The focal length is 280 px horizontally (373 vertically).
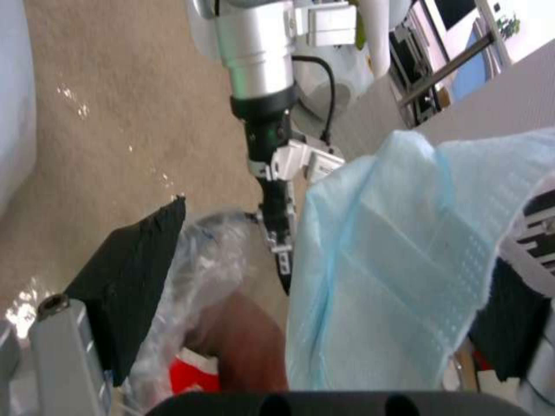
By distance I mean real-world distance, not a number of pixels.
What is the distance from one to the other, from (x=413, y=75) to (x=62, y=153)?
3.035m

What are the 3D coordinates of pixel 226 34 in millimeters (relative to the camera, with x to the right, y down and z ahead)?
(-45, -114, 246)

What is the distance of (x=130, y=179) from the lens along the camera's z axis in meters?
0.572

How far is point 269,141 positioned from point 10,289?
413mm

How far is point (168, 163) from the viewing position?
64.7cm

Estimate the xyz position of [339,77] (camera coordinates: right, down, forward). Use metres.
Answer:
(0.239, -0.380, 1.086)

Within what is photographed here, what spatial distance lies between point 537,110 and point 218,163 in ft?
5.375

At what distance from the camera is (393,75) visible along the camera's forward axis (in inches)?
103.70

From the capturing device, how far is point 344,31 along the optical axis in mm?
246

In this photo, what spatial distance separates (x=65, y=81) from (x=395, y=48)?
2.867m

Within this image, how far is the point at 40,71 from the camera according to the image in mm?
517

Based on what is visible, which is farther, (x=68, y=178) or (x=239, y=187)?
(x=239, y=187)

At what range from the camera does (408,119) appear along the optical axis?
2535 millimetres

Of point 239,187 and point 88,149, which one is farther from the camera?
point 239,187

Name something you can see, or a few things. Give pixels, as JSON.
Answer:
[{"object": "mask", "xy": [393, 271]}]

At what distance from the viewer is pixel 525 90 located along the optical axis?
4.958 feet

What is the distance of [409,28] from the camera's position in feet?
8.600

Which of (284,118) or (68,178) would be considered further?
(68,178)
